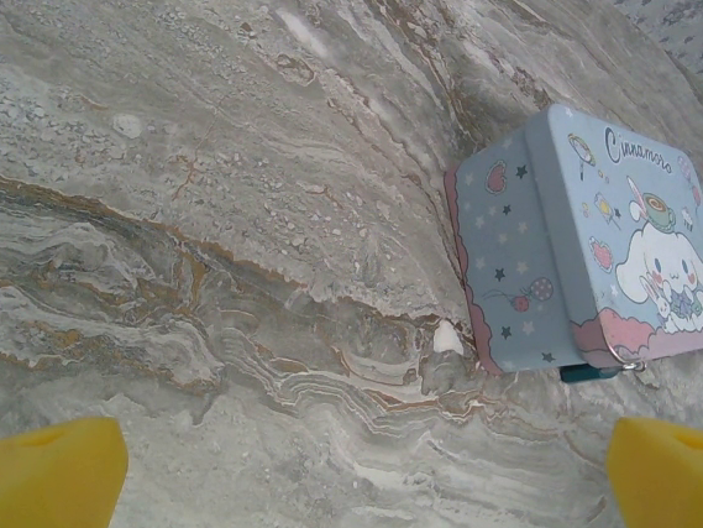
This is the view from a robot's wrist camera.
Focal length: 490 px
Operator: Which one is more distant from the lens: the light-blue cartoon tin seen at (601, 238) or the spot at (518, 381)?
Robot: the spot at (518, 381)
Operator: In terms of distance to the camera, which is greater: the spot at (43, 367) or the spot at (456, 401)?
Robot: the spot at (456, 401)
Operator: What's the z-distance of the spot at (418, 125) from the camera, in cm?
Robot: about 29.1 cm
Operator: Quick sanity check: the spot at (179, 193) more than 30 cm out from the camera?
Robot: no
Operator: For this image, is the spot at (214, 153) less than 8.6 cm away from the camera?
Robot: no
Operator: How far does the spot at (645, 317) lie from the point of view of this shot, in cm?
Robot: about 23.0 cm
